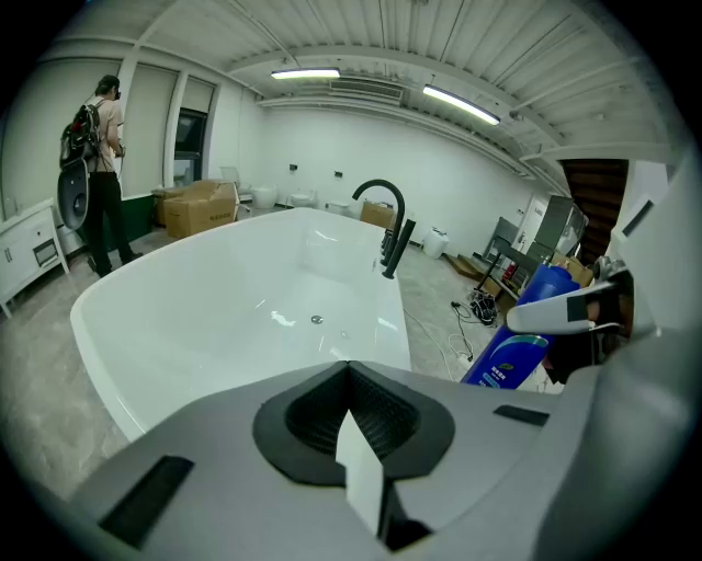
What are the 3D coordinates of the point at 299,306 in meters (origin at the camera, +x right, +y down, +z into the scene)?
(-0.266, 0.135, 0.957)

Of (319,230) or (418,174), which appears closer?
(319,230)

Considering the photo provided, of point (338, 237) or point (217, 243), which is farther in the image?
point (338, 237)

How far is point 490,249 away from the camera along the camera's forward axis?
2.950 meters

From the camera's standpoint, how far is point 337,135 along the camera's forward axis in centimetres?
282.4

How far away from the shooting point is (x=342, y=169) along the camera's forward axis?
3149 mm

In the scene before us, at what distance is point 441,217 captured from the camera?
315.0 cm

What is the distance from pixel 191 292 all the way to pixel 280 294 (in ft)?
1.841

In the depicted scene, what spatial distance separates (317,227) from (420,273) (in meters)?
1.615

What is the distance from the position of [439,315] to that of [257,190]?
3.997 metres

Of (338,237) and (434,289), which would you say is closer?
(338,237)

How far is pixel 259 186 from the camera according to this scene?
3519mm

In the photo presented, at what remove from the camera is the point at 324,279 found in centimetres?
125.6

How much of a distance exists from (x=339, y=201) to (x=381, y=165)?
116.3 centimetres

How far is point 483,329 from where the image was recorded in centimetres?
135.0

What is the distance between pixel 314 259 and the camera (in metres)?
1.288

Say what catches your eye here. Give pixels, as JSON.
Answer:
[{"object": "tub", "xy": [165, 259]}, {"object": "bottle", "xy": [524, 343]}, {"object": "person", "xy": [100, 164]}]

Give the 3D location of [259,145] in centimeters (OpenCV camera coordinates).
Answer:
(-209.9, -342.0, 309.2)
